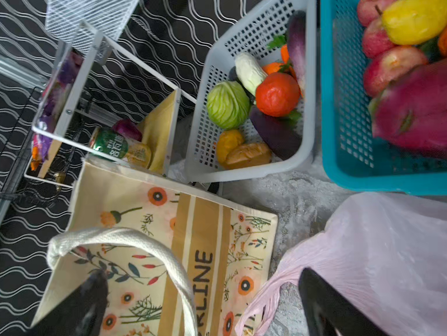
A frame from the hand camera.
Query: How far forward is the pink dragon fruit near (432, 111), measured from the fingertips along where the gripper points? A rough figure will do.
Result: 12 cm
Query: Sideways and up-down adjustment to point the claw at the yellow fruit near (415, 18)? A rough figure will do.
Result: 23 cm to the right, 13 cm up
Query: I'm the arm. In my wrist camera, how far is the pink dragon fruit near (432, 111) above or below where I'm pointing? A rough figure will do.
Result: 5 cm up
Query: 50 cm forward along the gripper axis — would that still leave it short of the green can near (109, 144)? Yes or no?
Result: No
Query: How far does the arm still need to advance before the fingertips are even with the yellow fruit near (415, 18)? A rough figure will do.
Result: 20 cm
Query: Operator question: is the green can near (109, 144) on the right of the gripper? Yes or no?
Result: No
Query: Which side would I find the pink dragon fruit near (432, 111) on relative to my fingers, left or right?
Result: Right
